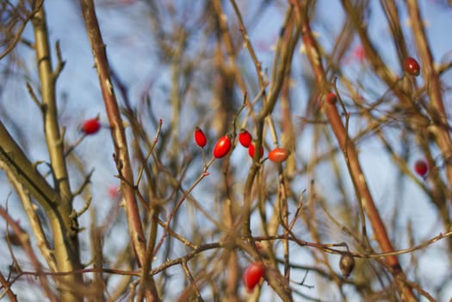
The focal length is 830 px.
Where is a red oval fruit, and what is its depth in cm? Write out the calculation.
Pixel: (253, 275)
Edges: (246, 288), (259, 262)
Apparent span = √((259 - 246)² + (288 - 262)²) = 29 px
Physical span ≈ 1.8 cm
Depth = focal length × physical span / apparent span = 830 × 1.8 / 29 = 51.5 cm
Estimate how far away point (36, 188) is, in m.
0.663
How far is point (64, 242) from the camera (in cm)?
67.2
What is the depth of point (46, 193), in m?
0.669
